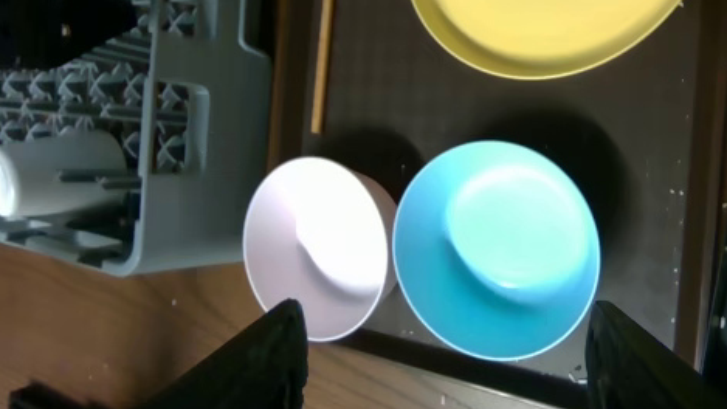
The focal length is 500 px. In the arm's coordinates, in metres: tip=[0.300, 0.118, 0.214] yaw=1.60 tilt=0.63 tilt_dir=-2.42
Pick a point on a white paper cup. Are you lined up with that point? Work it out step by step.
White paper cup: pixel (323, 209)
Going straight down, the gripper lands at: (595, 240)
Error right in the image ≈ -0.194 m
Error up in the image ≈ 0.010 m
Image right, in the arm's axes = (cos(yaw), sin(yaw)) = (cos(1.60), sin(1.60)) = (-0.029, 1.000)
Image up, in the arm's axes = (-sin(yaw), cos(yaw)) = (-1.000, -0.029)
Move = error right × image right + error up × image up = -0.194 × (-0.029, 1.000) + 0.010 × (-1.000, -0.029) = (-0.004, -0.194) m
New position = tip + move = (0.300, 0.118) + (-0.004, -0.194) = (0.296, -0.076) m
Length of the move = √((-0.004)² + (-0.194)²) = 0.194 m
Lined up (within 0.02 m)? 0.194 ≥ 0.02, so no
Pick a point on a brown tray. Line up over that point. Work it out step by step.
Brown tray: pixel (619, 118)
Going straight down, the gripper lands at: (595, 240)
Error right in the image ≈ 0.010 m
Error up in the image ≈ 0.068 m
Image right, in the arm's axes = (cos(yaw), sin(yaw)) = (cos(1.60), sin(1.60)) = (-0.029, 1.000)
Image up, in the arm's axes = (-sin(yaw), cos(yaw)) = (-1.000, -0.029)
Move = error right × image right + error up × image up = 0.010 × (-0.029, 1.000) + 0.068 × (-1.000, -0.029) = (-0.068, 0.008) m
New position = tip + move = (0.300, 0.118) + (-0.068, 0.008) = (0.232, 0.126) m
Length of the move = √((-0.068)² + 0.008²) = 0.068 m
Lined up before moving (within 0.02 m)? 0.068 ≥ 0.02, so no
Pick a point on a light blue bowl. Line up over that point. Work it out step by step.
Light blue bowl: pixel (495, 231)
Going straight down, the gripper lands at: (595, 240)
Error right in the image ≈ -0.065 m
Error up in the image ≈ 0.000 m
Image right, in the arm's axes = (cos(yaw), sin(yaw)) = (cos(1.60), sin(1.60)) = (-0.029, 1.000)
Image up, in the arm's axes = (-sin(yaw), cos(yaw)) = (-1.000, -0.029)
Move = error right × image right + error up × image up = -0.065 × (-0.029, 1.000) + 0.000 × (-1.000, -0.029) = (0.002, -0.065) m
New position = tip + move = (0.300, 0.118) + (0.002, -0.065) = (0.302, 0.053) m
Length of the move = √(0.002² + (-0.065)²) = 0.065 m
Lined up before moving (within 0.02 m)? 0.065 ≥ 0.02, so no
